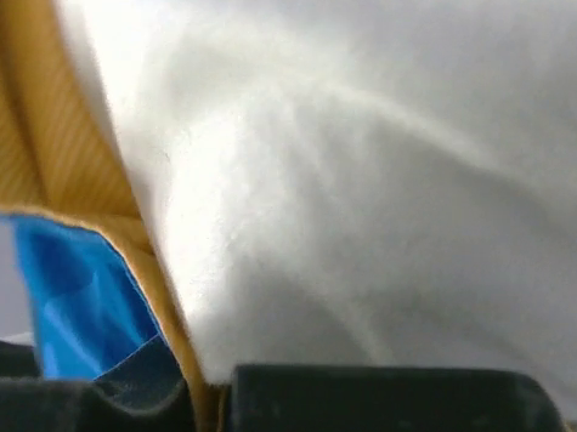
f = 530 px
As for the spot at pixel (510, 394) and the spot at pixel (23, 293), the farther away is the spot at pixel (23, 293).
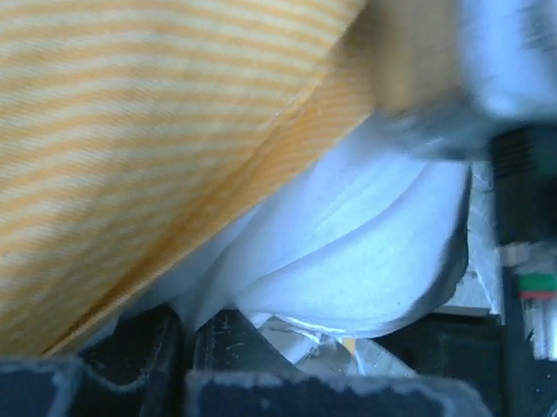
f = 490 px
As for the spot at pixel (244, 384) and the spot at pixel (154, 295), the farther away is the spot at pixel (154, 295).
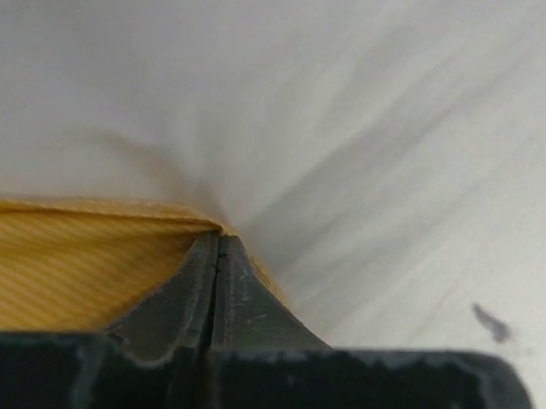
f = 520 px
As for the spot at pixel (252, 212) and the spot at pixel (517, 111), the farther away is the spot at pixel (517, 111).
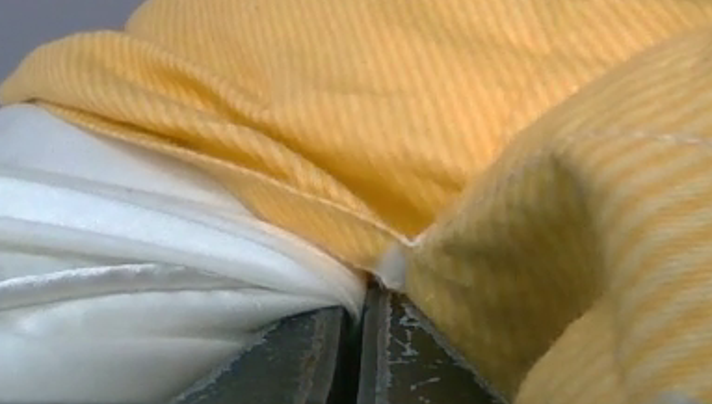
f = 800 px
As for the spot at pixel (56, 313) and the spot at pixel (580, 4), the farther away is the spot at pixel (580, 4).
